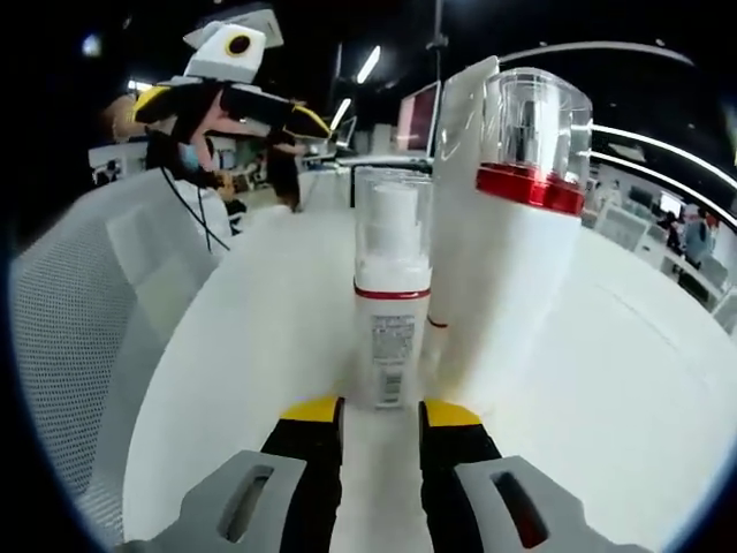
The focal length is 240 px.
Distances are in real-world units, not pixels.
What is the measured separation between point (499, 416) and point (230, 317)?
22.6 centimetres

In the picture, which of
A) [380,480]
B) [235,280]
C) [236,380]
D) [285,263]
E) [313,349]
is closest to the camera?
[380,480]

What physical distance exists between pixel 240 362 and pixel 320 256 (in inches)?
7.42

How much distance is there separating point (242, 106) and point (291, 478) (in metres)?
0.29

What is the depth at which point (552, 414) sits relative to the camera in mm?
114

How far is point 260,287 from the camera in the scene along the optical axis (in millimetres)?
235

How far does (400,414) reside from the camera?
0.408 ft

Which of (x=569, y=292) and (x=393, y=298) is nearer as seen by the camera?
(x=393, y=298)

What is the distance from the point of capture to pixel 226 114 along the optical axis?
0.17m

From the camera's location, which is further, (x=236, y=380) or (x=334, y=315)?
(x=334, y=315)

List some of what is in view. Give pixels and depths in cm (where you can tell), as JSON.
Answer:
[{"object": "red-collared bottle", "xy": [518, 265], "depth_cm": 7.4}, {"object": "small red-banded bottle", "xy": [392, 311], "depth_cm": 8.6}, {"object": "mesh chair", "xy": [69, 323]}]

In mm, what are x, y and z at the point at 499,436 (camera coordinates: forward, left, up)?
(108, -66, -84)

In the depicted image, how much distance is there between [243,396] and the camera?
0.12 metres

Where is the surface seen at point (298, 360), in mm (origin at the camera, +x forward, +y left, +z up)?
(156, 58, -50)

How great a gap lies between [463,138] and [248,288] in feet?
0.79

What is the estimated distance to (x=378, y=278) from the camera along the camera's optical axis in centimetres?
8.1

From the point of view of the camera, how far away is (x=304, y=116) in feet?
0.57

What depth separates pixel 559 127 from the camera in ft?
0.17
